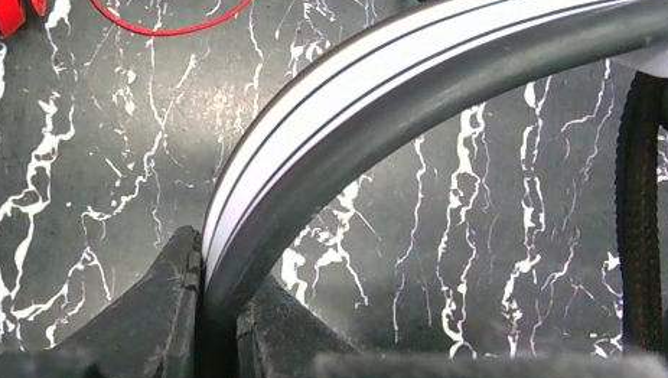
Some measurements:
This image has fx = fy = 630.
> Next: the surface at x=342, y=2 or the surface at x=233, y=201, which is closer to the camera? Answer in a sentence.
Of the surface at x=342, y=2 and the surface at x=233, y=201, the camera is closer to the surface at x=233, y=201.
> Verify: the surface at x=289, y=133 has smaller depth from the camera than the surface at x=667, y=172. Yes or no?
Yes
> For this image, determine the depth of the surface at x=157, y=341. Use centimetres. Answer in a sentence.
Along the camera's viewing axis, the surface at x=157, y=341 is 8.0 cm out.
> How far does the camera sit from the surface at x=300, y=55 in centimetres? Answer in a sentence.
From the viewpoint of this photo, the surface at x=300, y=55 is 46.9 cm away.
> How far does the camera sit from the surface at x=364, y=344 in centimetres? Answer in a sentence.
The surface at x=364, y=344 appears at a camera distance of 49.4 cm.
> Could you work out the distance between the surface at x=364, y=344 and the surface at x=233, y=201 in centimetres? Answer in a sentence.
Going straight from the surface at x=364, y=344 to the surface at x=233, y=201 covers 41.0 cm.
